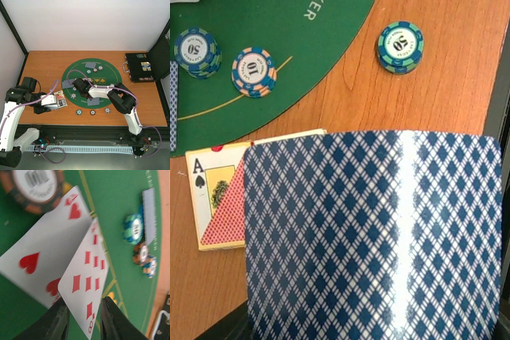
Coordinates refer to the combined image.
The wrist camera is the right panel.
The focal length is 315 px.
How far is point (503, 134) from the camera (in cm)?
28.8
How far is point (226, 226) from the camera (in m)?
0.28
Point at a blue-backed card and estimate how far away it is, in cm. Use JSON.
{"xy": [373, 257], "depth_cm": 5.9}
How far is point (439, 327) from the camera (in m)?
0.06
